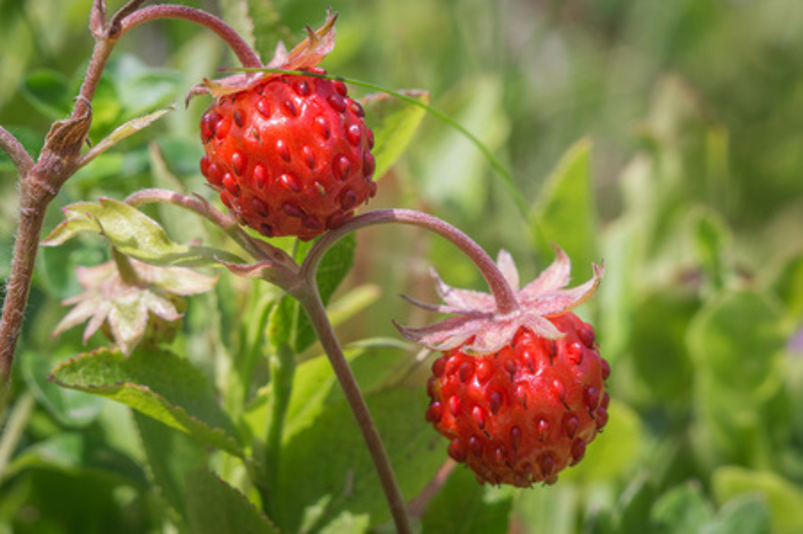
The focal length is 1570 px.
[INFO] Euclidean distance the curved stem near column 429, row 225 to the green leaf near column 134, row 235: 0.02 m.
